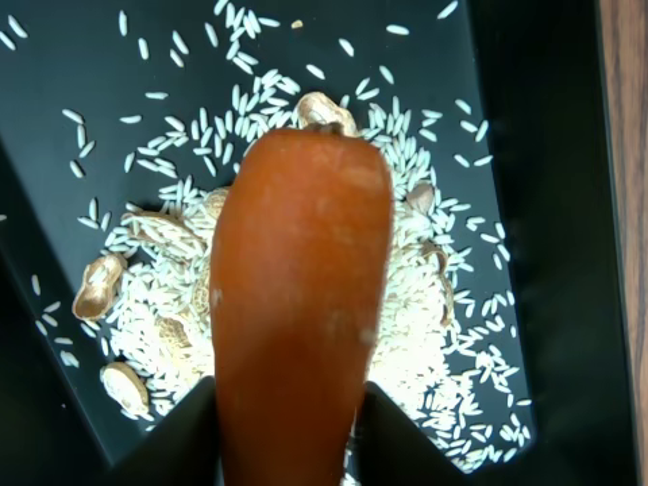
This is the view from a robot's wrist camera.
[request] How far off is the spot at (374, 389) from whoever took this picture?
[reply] The camera is 89 mm from the spot at (374, 389).
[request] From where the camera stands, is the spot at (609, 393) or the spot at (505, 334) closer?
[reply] I'd say the spot at (609, 393).
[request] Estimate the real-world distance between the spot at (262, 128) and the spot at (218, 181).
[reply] roughly 22 mm
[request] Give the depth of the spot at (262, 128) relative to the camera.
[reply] Depth: 137 mm.
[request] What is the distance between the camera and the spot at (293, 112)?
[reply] Looks like 136 mm.
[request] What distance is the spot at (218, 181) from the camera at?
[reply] It's roughly 139 mm from the lens.
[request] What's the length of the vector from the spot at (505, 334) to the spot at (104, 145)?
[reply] 154 mm
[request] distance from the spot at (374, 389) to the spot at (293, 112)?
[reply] approx 87 mm
